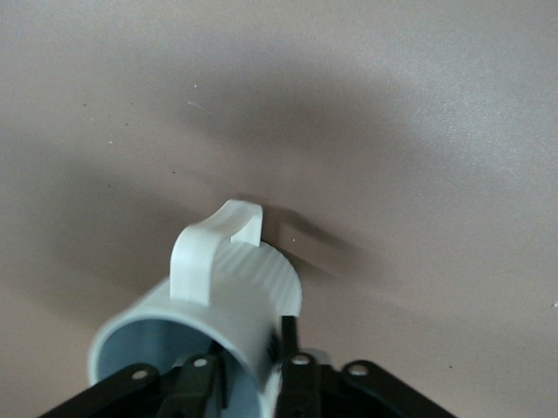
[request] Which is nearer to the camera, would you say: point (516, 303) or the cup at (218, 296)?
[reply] The cup at (218, 296)
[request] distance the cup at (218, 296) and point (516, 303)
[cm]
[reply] About 16.8 centimetres
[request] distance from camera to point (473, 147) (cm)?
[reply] About 17.3 centimetres
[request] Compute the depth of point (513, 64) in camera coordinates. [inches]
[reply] About 6.2 inches
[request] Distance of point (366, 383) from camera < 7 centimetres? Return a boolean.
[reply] False
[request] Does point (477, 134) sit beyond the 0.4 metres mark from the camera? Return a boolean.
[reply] False
